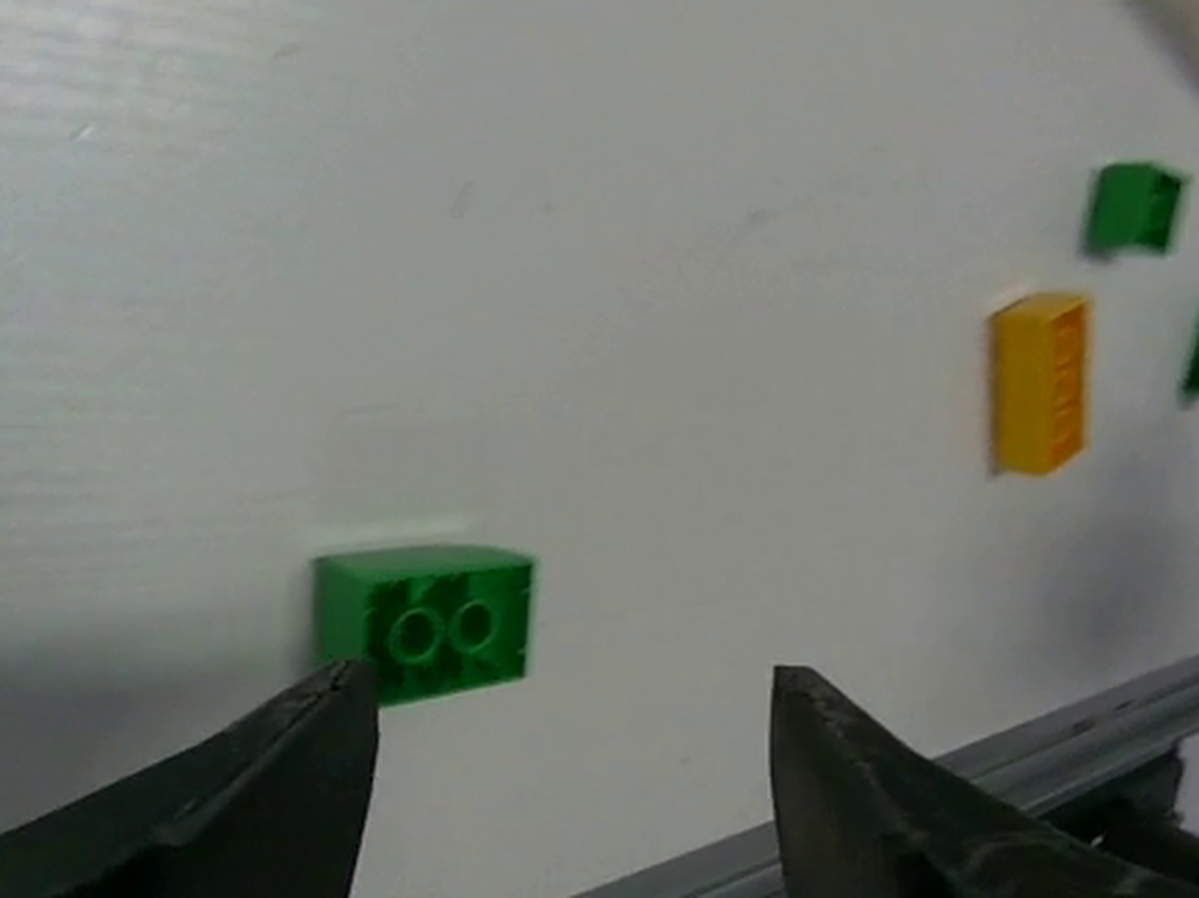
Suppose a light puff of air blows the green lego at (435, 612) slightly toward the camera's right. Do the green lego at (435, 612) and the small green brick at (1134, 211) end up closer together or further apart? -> Closer together
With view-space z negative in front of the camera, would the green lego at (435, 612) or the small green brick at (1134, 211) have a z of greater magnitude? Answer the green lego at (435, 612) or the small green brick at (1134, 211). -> The small green brick
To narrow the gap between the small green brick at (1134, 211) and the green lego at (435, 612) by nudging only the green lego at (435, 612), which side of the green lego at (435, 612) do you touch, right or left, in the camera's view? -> Left
